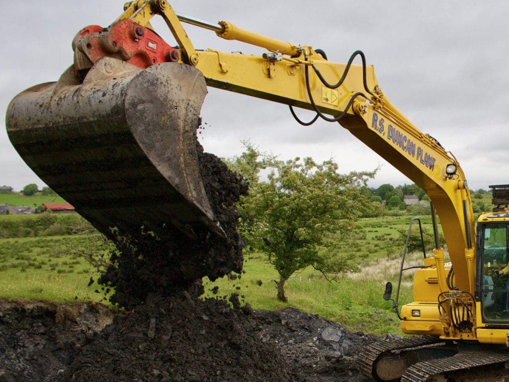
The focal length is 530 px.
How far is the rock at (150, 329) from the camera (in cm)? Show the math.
Edge pixels: (153, 317), (150, 338)
Physical size: about 24.1 cm
Size in pixels = sqrt((153 - 150)^2 + (338 - 317)^2) = 21 px
Distance from the camera = focal length * physical size / size in pixels = 530 * 24.1 / 21 = 608.2 cm
